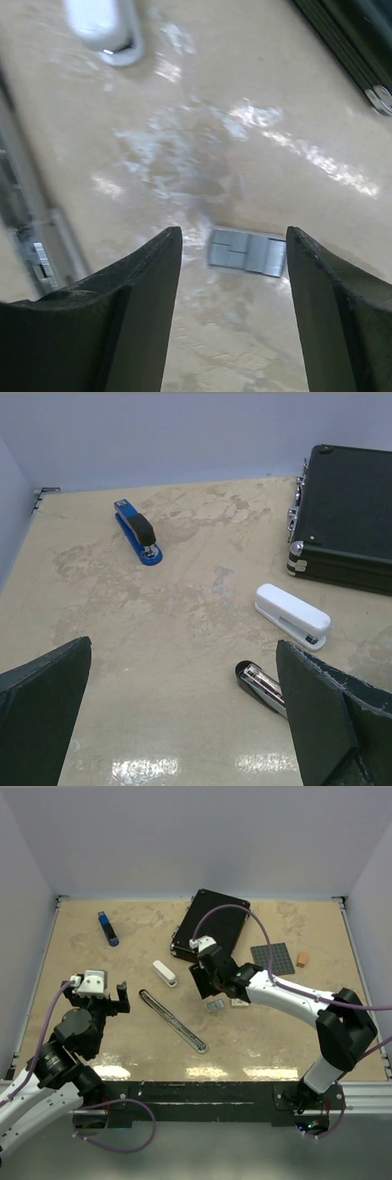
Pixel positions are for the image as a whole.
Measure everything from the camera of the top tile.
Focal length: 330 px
camera range to the grey strip seen at (248, 253):
23.5 centimetres
the grey strip seen at (248, 253) lateral offset from jaws:
right 1.1 centimetres
